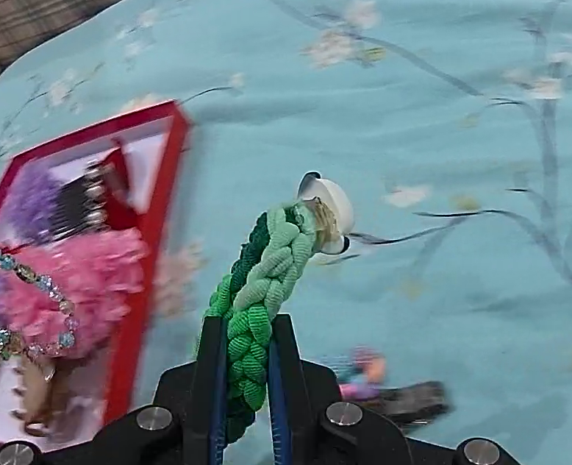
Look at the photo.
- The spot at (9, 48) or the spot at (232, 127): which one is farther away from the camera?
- The spot at (9, 48)
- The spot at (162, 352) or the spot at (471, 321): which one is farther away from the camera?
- The spot at (162, 352)
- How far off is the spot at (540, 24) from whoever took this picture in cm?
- About 27.6cm
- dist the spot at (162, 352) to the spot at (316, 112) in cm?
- About 20.5cm
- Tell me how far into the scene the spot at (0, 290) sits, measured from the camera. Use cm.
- About 29.7cm
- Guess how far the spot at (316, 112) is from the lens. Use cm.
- About 33.7cm
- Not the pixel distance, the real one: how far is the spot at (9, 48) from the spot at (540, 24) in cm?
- About 70.9cm
